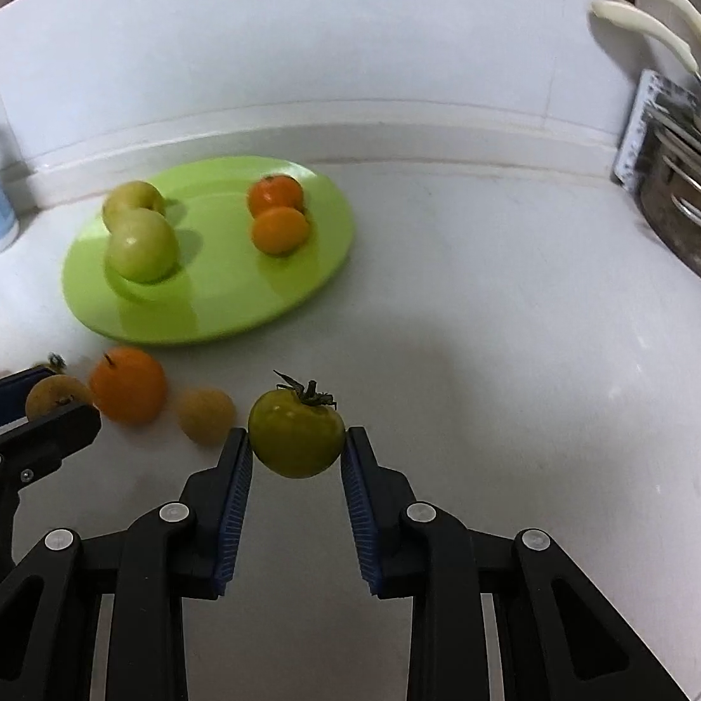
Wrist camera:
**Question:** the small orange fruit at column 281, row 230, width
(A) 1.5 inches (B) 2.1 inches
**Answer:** A

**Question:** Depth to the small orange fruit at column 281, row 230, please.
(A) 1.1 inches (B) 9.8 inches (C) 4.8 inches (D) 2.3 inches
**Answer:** B

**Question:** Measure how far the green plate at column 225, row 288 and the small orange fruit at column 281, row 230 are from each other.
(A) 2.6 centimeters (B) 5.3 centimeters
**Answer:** B

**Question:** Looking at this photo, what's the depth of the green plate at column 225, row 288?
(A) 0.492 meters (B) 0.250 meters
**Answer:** B

